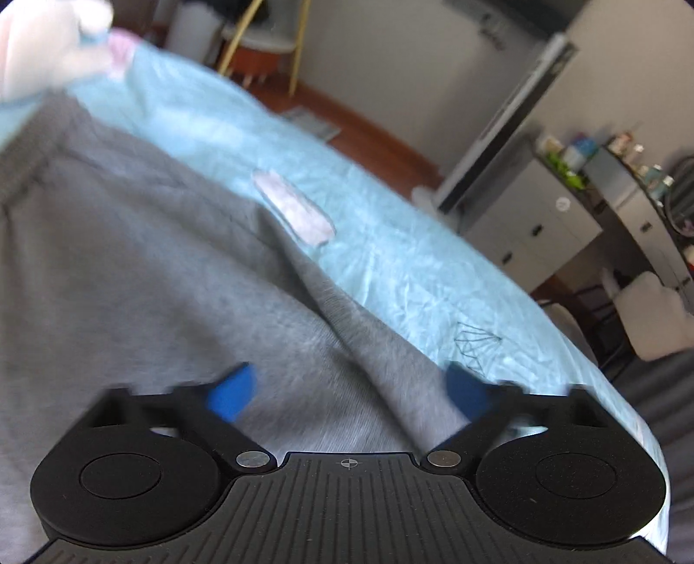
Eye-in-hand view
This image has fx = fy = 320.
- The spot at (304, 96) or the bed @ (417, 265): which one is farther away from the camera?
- the spot at (304, 96)
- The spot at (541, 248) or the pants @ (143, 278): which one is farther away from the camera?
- the spot at (541, 248)
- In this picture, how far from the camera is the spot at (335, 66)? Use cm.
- ~134.5cm
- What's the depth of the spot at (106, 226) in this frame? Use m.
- ~0.155m
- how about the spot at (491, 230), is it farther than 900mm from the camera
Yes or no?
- yes
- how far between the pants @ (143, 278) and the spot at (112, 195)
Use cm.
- ~6.6cm
